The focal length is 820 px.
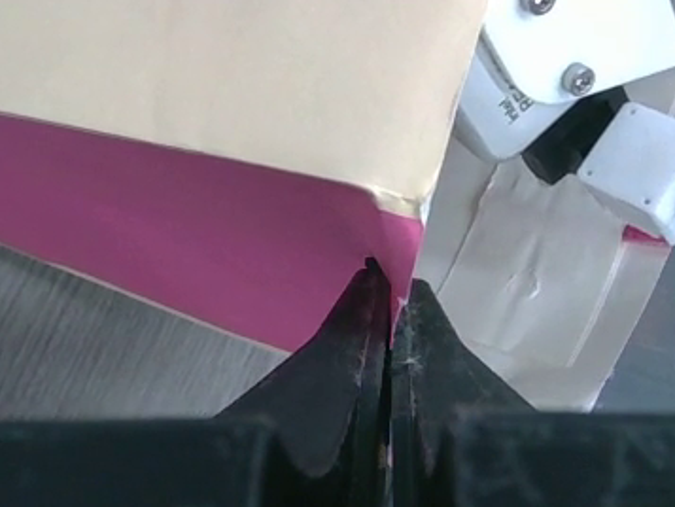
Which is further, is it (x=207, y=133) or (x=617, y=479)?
(x=207, y=133)

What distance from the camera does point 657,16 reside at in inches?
5.43

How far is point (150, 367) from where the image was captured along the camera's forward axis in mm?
356

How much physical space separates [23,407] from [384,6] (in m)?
0.28

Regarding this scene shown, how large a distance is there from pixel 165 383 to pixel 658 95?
0.759 feet

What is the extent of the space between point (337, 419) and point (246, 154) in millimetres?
45

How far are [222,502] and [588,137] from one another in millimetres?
144

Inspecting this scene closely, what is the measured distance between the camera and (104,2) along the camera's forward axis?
0.450ft

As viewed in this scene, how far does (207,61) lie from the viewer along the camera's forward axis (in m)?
0.12

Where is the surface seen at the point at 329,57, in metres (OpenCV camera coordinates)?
(-0.001, -0.027, 0.113)

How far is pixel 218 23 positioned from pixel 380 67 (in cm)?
3.0

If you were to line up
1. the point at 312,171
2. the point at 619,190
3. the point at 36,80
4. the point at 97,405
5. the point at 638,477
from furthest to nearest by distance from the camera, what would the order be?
the point at 97,405, the point at 619,190, the point at 36,80, the point at 312,171, the point at 638,477

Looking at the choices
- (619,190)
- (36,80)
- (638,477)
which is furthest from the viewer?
(619,190)

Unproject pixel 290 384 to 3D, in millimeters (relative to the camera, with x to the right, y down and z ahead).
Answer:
(-5, 14, 92)

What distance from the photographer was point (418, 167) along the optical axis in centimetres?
10.3

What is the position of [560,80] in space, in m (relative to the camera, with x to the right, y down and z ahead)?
(0.039, -0.030, 0.139)

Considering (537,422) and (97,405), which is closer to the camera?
(537,422)

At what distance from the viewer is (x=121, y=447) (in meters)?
0.04

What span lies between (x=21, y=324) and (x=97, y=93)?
232 mm

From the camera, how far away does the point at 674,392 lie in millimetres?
451

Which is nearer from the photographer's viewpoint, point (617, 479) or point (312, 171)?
point (617, 479)

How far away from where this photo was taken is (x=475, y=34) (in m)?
0.11

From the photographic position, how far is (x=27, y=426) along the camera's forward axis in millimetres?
35
